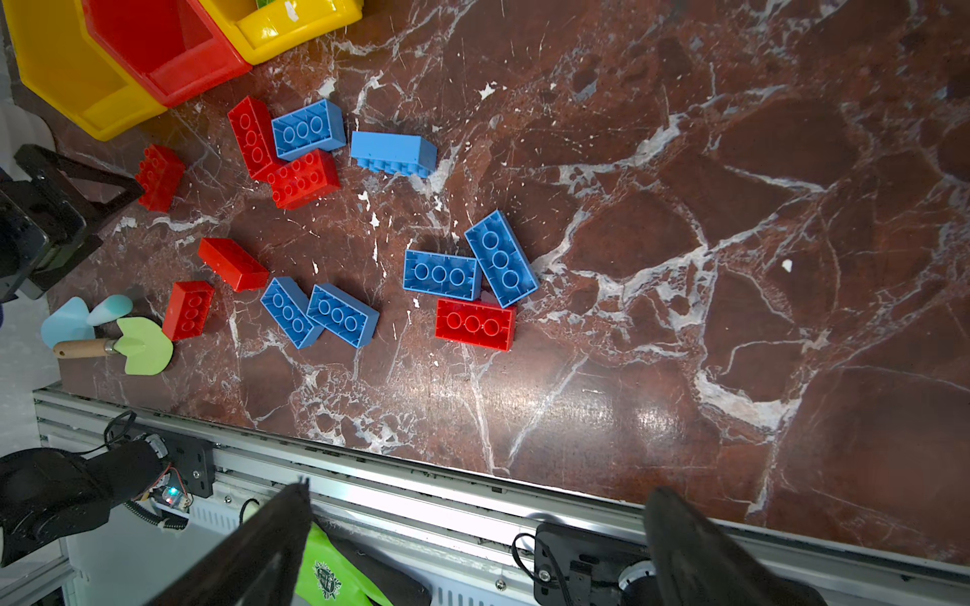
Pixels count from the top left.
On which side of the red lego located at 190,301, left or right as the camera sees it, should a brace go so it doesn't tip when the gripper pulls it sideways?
right
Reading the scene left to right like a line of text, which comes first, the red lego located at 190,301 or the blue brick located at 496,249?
the red lego
